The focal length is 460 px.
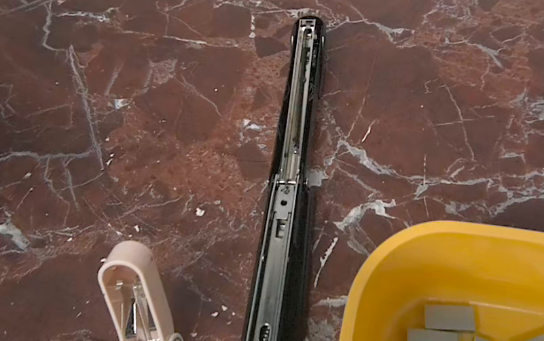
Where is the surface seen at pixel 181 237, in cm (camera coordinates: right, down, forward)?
(-5.6, 3.9, 32.3)

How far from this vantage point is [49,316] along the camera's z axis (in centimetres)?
31.6

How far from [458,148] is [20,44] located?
39.6 centimetres

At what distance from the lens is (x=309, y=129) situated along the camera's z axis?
12.46 inches

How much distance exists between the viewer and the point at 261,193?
327 mm

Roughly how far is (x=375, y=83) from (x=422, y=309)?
166 millimetres

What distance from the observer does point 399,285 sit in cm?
24.4

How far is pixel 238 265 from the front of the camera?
305 millimetres

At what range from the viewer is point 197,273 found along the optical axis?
308mm

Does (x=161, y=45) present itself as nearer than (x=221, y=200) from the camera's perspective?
No

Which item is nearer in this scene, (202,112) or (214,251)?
(214,251)

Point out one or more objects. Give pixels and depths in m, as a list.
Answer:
- black stapler (279, 263): 0.271 m

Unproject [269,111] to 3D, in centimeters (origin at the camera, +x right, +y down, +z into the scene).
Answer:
(0.0, -4.4, 36.0)

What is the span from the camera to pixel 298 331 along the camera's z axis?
27.1cm

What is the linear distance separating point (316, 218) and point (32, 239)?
7.55 inches

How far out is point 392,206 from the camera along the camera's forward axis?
0.302m

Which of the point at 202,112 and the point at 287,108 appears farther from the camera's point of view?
the point at 202,112

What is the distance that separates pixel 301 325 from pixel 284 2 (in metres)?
0.270
